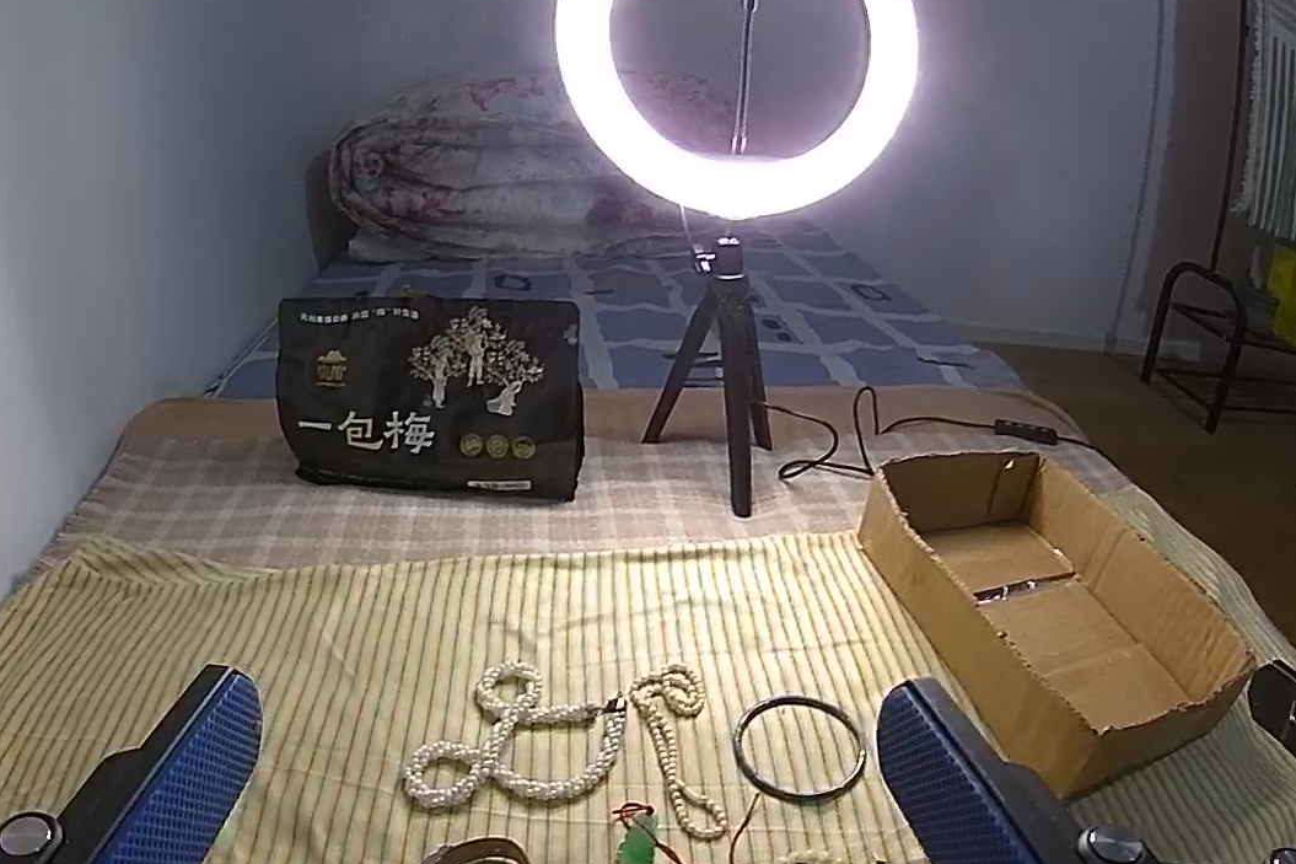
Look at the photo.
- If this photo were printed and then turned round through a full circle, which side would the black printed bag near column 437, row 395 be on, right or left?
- left
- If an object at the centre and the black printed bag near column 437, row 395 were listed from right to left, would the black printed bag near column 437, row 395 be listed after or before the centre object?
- after
